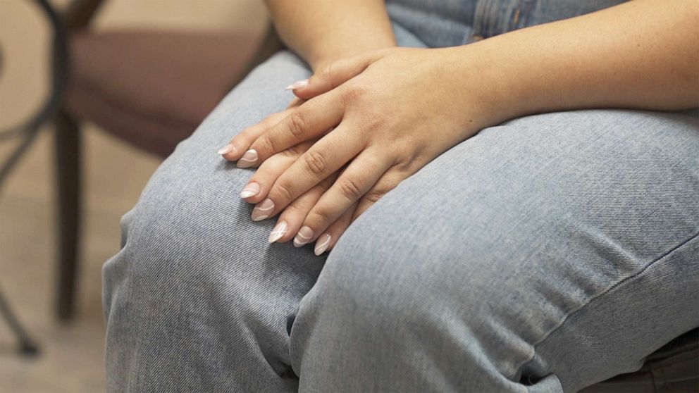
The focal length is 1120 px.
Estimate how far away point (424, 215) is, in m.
0.950
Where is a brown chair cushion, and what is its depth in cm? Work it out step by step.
Pixel: (153, 82)
Edge pixels: (66, 96), (246, 66)
Size in the image = sqrt((246 - 66)^2 + (96 - 66)^2) = 182 px
True size ≈ 31.0 cm
Distance = focal length * true size / size in the image = 1120 * 31.0 / 182 = 190.8 cm
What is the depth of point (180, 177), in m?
1.057
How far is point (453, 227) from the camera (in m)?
0.940
